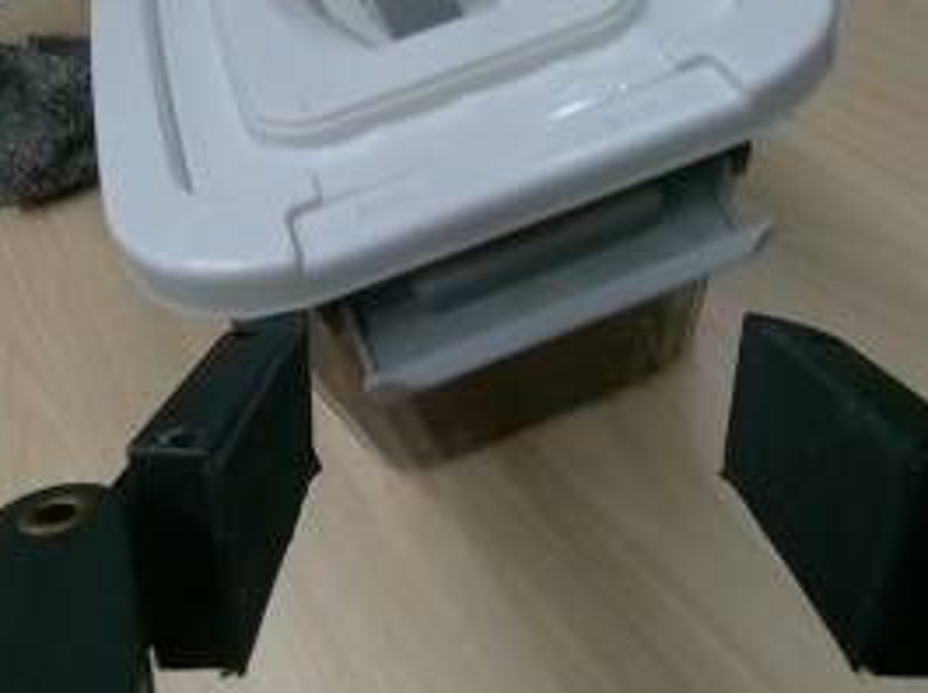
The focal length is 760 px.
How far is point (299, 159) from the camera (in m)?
0.167
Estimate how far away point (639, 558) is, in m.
0.228
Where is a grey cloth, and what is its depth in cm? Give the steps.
Position in the image: (19, 159)
Endpoints: (9, 45), (19, 205)
Size in pixels = sqrt((19 - 9)**2 + (205 - 45)**2) = 160 px
Real size ~ 8.4 cm
Depth = focal length * real size / size in pixels = 760 * 8.4 / 160 = 39.9 cm
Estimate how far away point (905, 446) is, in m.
0.068
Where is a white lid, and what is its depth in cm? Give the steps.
Position in the image: (327, 152)
Endpoints: (96, 101), (800, 101)
Size in pixels = 800 - 96 = 704 px
Real size ~ 16.3 cm
Depth = focal length * real size / size in pixels = 760 * 16.3 / 704 = 17.6 cm
